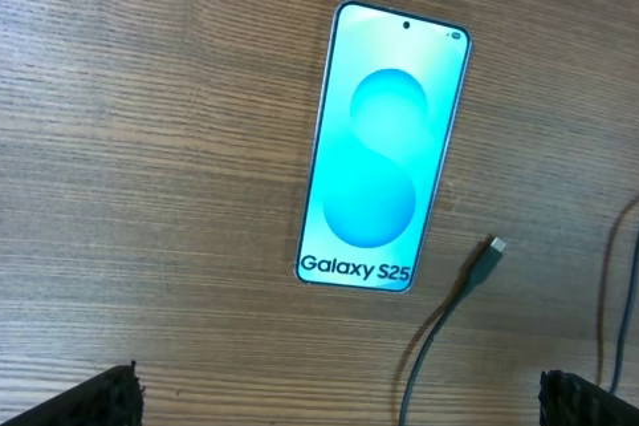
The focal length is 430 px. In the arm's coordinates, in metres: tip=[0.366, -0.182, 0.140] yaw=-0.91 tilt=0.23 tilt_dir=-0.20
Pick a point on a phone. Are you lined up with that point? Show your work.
Phone: at (397, 52)
Where the gripper would land: (300, 221)
Error right in the picture ≈ 0.049 m
Error up in the picture ≈ 0.086 m
Picture right, in the arm's axes = (cos(yaw), sin(yaw)) = (cos(-0.91), sin(-0.91)) = (0.614, -0.790)
Picture up, in the arm's axes = (-sin(yaw), cos(yaw)) = (0.790, 0.614)
Move = error right * picture right + error up * picture up = 0.049 * (0.614, -0.790) + 0.086 * (0.790, 0.614) = (0.098, 0.014) m
Goal = tip + move = (0.366, -0.182) + (0.098, 0.014) = (0.464, -0.168) m
Distance to move = sqrt(0.098^2 + 0.014^2) = 0.099 m
Lined up (within 0.02 m)? 0.099 >= 0.02, so no
